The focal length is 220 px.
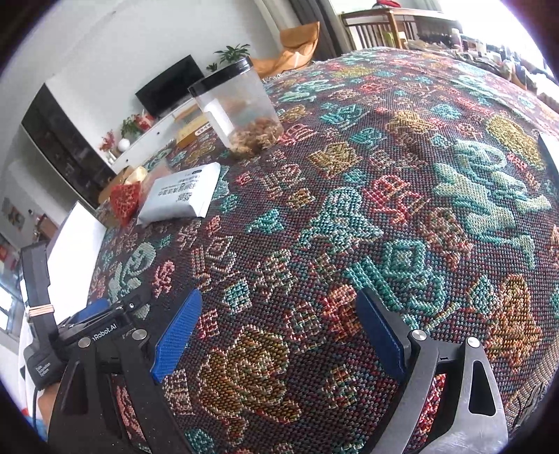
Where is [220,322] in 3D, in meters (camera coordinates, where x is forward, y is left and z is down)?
(0.145, 0.041, 0.067)

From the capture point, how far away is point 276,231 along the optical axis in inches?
6.86

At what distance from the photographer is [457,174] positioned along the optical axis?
12.6 cm

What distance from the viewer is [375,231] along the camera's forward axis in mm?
137

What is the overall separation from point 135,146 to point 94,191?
104.6 centimetres

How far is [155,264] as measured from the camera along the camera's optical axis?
22.2 cm

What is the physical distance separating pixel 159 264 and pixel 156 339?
17.4cm

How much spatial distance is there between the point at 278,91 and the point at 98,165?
3189 mm

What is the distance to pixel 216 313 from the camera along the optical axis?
0.151m

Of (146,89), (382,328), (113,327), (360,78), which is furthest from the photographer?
(146,89)

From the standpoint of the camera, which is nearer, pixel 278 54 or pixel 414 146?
pixel 414 146

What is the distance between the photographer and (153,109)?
2.174 meters

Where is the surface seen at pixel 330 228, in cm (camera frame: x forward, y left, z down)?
(15.4, -4.0, -0.2)

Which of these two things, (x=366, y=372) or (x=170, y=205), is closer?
(x=366, y=372)

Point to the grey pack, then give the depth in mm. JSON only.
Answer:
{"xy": [182, 196], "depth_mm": 238}

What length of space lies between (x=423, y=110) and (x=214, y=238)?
29.4cm

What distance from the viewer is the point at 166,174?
34.3cm

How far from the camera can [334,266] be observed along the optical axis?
136mm
